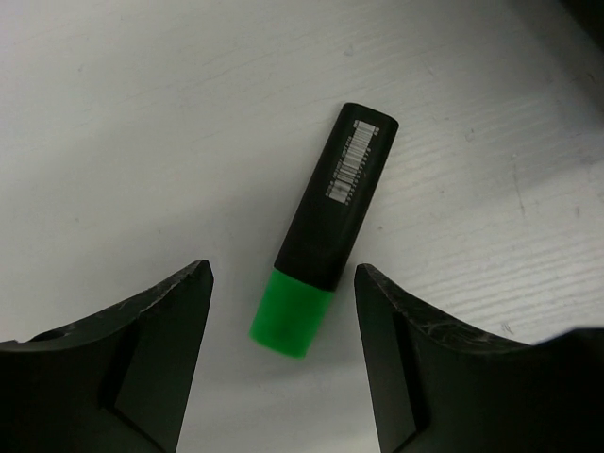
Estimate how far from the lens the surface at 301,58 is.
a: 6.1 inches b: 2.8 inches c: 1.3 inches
a
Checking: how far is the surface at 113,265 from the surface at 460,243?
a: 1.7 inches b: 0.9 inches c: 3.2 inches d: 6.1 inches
d
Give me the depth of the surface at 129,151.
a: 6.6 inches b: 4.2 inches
a
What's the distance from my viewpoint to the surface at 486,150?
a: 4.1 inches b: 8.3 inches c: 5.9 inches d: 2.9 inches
c
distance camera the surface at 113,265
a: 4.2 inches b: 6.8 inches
b
